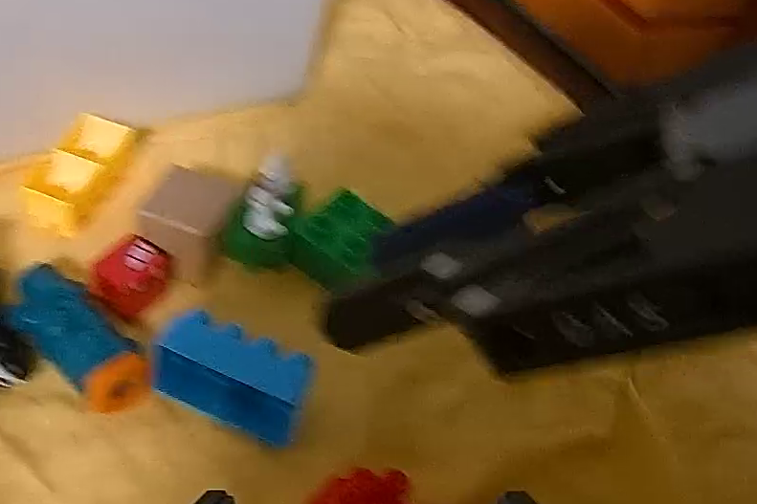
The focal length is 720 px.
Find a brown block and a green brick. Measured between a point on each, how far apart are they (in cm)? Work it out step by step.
Brown block: pixel (182, 216), depth ≈ 23.6 cm
Green brick: pixel (330, 242), depth ≈ 25.3 cm
Offset across the image ≈ 5.1 cm
Depth offset = 25.3 - 23.6 = 1.7 cm
Straight-line distance = √(offset across the image² + depth offset²) = √(5.1² + 1.7²) = 5.4 cm
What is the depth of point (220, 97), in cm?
29.5
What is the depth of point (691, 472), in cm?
24.0
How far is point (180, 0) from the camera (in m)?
0.242
